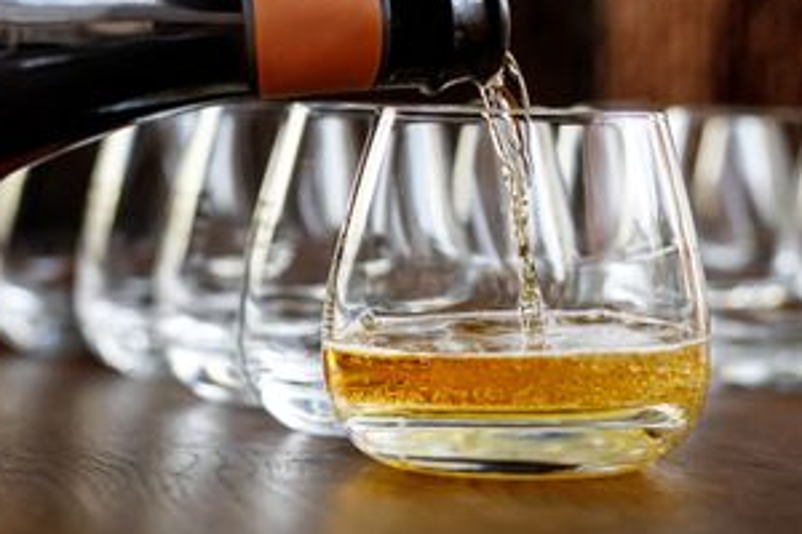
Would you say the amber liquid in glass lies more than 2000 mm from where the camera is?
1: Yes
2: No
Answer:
2
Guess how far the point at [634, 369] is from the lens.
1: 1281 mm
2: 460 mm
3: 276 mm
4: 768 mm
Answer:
4
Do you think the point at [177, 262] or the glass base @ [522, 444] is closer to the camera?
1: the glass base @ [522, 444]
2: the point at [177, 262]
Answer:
1
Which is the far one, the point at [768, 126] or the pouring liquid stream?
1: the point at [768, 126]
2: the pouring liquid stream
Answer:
1
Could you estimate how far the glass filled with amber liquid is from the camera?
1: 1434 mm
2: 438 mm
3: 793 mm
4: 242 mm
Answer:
3
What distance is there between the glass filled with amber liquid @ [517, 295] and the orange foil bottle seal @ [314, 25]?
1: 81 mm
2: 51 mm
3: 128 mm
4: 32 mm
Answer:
1
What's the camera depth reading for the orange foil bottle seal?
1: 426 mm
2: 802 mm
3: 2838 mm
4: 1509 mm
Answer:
2
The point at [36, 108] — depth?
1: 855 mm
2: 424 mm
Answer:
1
